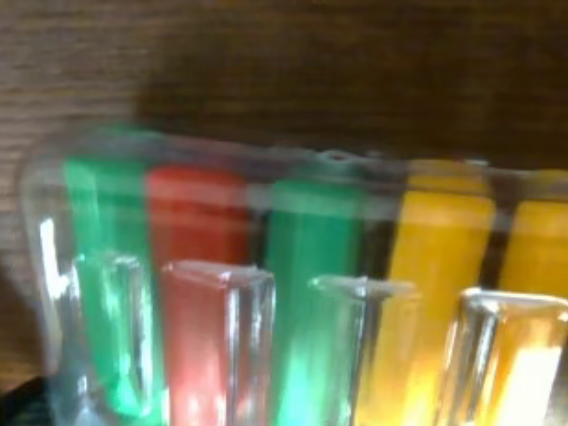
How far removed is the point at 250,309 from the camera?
7.4 cm

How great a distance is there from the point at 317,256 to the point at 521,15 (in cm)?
3.9

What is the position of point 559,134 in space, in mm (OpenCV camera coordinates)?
(37, -10, 76)

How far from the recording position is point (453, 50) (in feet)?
0.24

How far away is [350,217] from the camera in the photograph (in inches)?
2.70

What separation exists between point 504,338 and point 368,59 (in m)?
0.04

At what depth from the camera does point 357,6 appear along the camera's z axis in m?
0.07

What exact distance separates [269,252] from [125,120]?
0.100 ft

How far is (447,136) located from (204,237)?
0.03 meters

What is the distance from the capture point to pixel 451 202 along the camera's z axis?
68mm

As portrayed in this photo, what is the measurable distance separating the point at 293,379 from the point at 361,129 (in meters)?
0.03

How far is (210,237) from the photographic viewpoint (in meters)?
0.07

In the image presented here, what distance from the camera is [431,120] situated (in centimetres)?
7.8

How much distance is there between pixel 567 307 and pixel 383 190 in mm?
27

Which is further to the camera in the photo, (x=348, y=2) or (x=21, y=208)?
(x=21, y=208)

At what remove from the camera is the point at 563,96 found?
0.07 m

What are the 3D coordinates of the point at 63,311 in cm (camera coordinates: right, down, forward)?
(-2.8, 1.3, 8.0)

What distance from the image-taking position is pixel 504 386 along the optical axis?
76 mm

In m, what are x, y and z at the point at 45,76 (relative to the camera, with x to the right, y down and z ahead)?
(-0.033, -0.019, 0.084)
